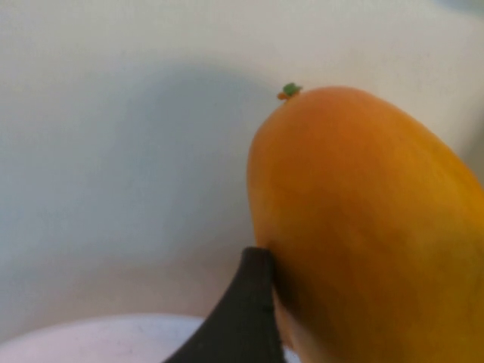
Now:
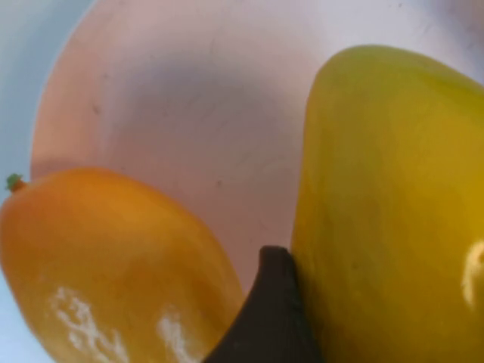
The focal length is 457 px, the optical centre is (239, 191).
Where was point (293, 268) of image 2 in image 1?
on the gripper
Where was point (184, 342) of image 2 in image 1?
out of view
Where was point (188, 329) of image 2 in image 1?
out of view
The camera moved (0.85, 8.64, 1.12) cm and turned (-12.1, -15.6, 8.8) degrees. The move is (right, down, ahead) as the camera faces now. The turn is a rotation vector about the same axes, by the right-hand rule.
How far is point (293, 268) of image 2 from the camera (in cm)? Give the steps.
Same point in image 1: it moves with the camera, so can't triangulate
Depth by eye ≈ 10.0 cm
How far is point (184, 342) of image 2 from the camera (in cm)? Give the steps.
Same point in image 1: out of view, so can't triangulate
Depth by eye ≈ 13.1 cm
